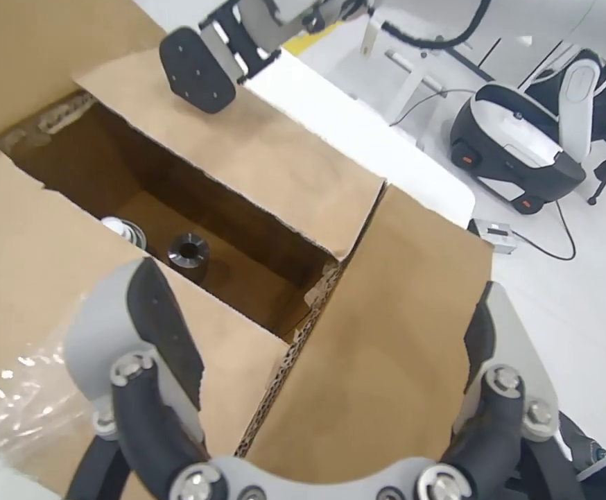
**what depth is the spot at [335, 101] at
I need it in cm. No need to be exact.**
Estimated at 64 centimeters.

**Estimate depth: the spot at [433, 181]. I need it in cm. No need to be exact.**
62 centimeters, roughly.

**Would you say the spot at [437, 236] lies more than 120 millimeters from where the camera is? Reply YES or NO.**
YES

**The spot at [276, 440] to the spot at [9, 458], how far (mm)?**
Close to 121 millimeters.

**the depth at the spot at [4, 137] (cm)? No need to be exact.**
I'd estimate 22 centimeters.

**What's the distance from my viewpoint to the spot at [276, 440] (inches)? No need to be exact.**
Roughly 7 inches.

